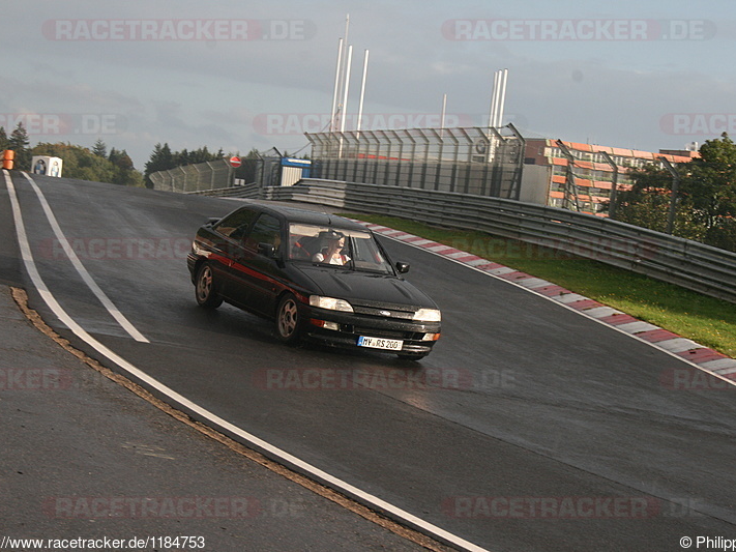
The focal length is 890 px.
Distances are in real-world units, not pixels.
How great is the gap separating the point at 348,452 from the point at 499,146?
69.6ft

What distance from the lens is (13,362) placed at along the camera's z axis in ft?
24.3

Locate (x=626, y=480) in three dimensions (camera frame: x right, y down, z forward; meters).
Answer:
(1.97, 1.55, 6.75)

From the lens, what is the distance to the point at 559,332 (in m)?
13.9

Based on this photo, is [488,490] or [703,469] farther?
[703,469]

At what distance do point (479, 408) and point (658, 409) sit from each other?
258 cm

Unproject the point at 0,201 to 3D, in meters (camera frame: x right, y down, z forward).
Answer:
(-8.30, -1.68, 20.27)

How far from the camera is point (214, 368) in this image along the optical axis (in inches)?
337

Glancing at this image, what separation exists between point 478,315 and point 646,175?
28.9ft

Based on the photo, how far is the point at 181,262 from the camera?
51.2 ft

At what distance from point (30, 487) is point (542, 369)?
736 cm

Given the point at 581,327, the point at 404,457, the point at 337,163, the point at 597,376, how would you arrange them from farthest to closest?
1. the point at 337,163
2. the point at 581,327
3. the point at 597,376
4. the point at 404,457

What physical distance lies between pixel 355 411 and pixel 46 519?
3.45 metres

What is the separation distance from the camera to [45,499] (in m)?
4.79

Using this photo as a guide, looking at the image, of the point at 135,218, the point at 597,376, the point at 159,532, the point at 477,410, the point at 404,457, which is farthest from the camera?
the point at 135,218

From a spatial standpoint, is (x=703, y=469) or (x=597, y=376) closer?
(x=703, y=469)

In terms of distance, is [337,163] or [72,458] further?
[337,163]

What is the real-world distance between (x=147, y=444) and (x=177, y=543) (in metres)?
1.49

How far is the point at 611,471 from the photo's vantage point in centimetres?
691

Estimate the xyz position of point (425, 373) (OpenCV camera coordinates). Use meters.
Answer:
(0.64, 1.08, 9.87)

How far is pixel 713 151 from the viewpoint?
53.1m

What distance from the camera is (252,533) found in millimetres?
4768

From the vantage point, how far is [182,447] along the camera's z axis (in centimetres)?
597
